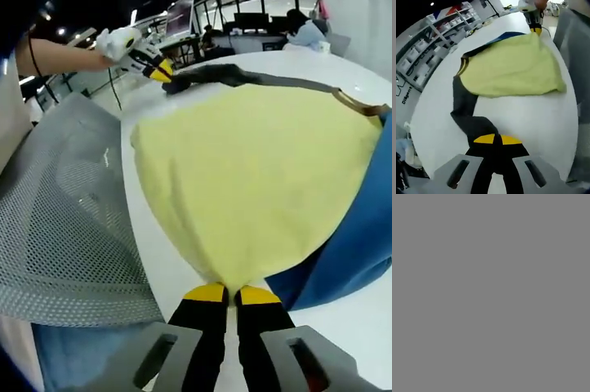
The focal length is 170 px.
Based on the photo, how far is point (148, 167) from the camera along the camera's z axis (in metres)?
0.210

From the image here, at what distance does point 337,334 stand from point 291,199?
4.99 inches

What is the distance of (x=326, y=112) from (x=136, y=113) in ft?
1.263

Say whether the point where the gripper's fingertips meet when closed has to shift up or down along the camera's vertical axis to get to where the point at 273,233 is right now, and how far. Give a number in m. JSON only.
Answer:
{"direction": "up", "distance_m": 0.033}

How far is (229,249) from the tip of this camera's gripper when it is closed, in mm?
24

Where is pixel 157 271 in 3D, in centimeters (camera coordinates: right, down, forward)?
(-3.7, 6.6, 14.3)

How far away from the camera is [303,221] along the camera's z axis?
11.9 cm

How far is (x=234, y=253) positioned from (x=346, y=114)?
281 mm

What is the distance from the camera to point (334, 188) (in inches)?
4.95

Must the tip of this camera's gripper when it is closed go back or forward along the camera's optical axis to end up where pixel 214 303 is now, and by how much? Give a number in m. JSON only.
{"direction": "back", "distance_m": 0.042}

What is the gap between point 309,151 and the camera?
6.26 inches

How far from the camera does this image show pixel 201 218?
0.149 meters

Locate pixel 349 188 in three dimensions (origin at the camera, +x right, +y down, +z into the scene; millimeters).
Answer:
(147, -10, 119)

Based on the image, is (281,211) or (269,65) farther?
(269,65)

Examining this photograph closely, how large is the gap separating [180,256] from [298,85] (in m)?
0.379

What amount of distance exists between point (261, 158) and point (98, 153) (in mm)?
257

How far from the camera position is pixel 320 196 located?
126mm

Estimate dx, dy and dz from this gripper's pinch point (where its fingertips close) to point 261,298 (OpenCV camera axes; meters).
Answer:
(0.000, -0.004, -0.041)

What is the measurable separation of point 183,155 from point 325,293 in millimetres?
198

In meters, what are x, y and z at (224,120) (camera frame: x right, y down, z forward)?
(0.036, -0.107, 0.226)

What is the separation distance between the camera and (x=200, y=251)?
13.4cm

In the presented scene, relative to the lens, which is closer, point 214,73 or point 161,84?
point 214,73

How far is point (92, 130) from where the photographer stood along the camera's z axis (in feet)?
0.914

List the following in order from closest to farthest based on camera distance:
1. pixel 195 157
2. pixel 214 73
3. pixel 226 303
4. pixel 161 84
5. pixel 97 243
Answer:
pixel 226 303, pixel 97 243, pixel 195 157, pixel 214 73, pixel 161 84

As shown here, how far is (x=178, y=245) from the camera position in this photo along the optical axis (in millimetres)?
150

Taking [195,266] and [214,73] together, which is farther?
[214,73]

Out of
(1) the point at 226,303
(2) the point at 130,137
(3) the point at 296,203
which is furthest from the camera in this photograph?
(2) the point at 130,137
